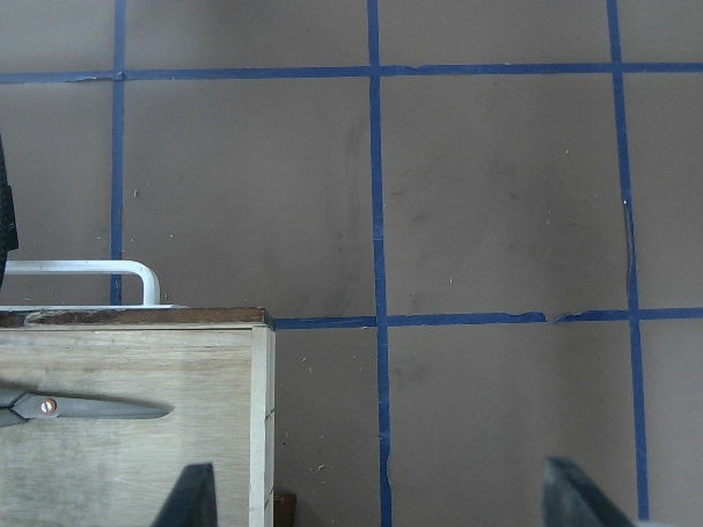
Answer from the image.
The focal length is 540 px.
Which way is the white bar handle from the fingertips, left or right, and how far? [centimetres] Left by 20.2 centimetres.
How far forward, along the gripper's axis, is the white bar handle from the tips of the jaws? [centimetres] 19.4 centimetres.
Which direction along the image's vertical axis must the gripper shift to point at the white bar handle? Up.
